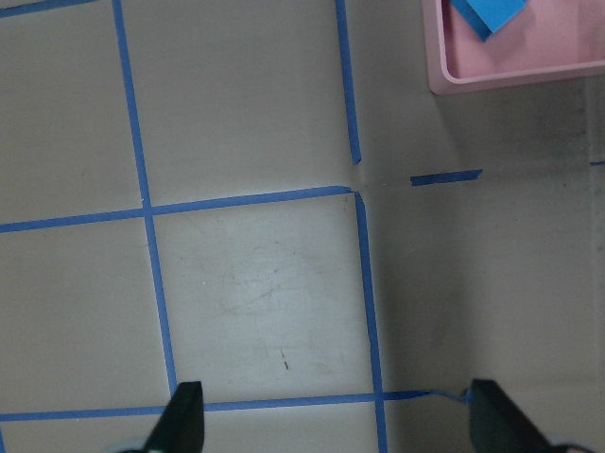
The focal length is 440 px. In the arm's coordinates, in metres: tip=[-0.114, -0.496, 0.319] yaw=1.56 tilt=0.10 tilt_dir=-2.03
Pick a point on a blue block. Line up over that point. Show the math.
Blue block: pixel (486, 16)
Spot straight below the gripper: (344, 258)
Error right in the image ≈ 0.137 m
Error up in the image ≈ 0.233 m
Image right, in the arm's axes = (cos(yaw), sin(yaw)) = (cos(1.56), sin(1.56)) = (0.011, 1.000)
Image up, in the arm's axes = (-sin(yaw), cos(yaw)) = (-1.000, 0.011)
Move = error right · image right + error up · image up = 0.137 · (0.011, 1.000) + 0.233 · (-1.000, 0.011) = (-0.231, 0.140) m
New position = tip + move = (-0.114, -0.496) + (-0.231, 0.140) = (-0.345, -0.356) m
Length of the move = √((-0.231)² + 0.140²) = 0.270 m
Lined up to begin with (within 0.02 m)? 0.270 ≥ 0.02, so no
